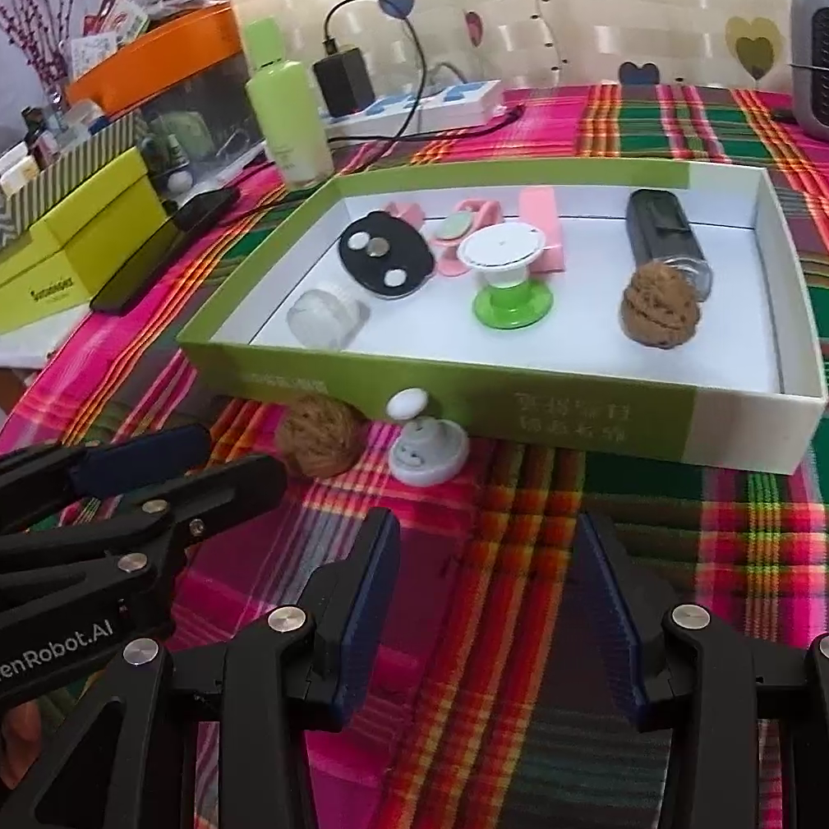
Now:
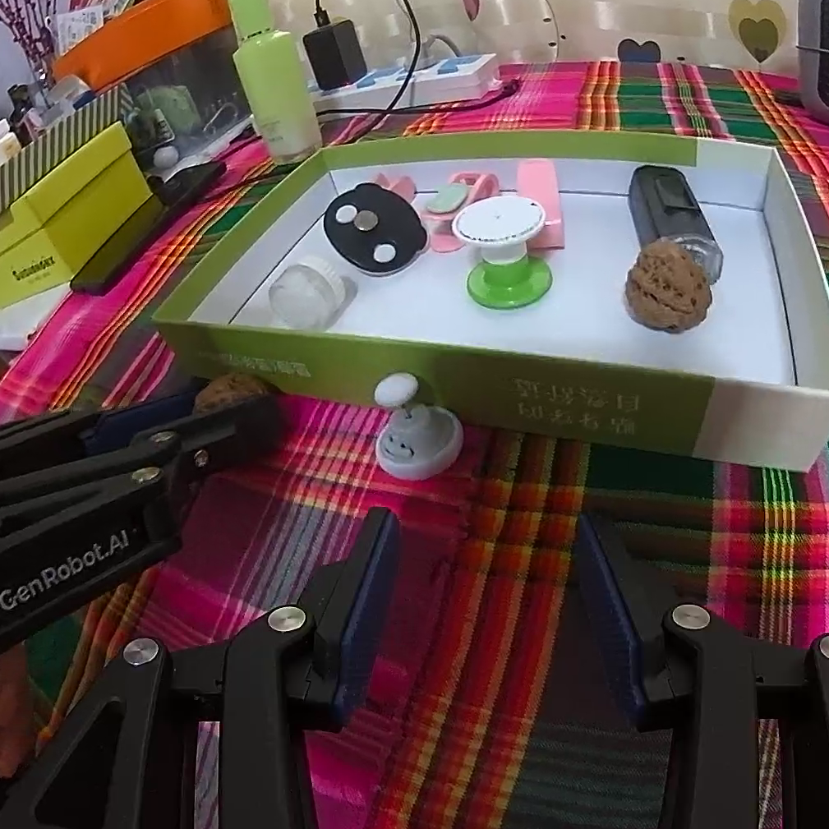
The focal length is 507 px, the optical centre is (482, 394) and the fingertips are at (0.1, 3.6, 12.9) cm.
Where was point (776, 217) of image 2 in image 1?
[765, 235]
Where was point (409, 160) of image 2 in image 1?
[418, 188]
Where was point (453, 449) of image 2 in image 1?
[460, 458]
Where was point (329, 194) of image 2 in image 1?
[342, 221]
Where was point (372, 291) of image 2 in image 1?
[384, 313]
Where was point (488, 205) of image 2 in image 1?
[492, 232]
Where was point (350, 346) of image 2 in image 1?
[364, 364]
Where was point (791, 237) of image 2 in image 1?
[778, 253]
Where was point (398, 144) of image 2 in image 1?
[406, 172]
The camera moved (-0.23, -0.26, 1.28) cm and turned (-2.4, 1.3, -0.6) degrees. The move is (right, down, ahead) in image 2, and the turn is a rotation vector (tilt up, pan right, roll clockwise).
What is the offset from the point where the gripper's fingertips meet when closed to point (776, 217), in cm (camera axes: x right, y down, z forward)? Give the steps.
Same point in image 1: (765, 235)
Lens distortion: too large to triangulate
Depth ≈ 18.0 cm
Right of the camera ≈ 12.5 cm
Down from the camera ≈ -7.5 cm
Offset = (right, down, depth) - fingertips = (12.5, -7.5, 18.0) - (0.1, 3.6, 12.9) = (12.4, -11.1, 5.1) cm
Between the fingers? no
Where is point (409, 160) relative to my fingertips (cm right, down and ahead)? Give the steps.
Same point in image 1: (418, 188)
Lens distortion: too large to triangulate
Depth ≈ 24.5 cm
Right of the camera ≈ -3.8 cm
Down from the camera ≈ -12.3 cm
Offset = (right, down, depth) - fingertips = (-3.8, -12.3, 24.5) - (0.1, 3.6, 12.9) = (-3.9, -15.9, 11.6) cm
Between the fingers? no
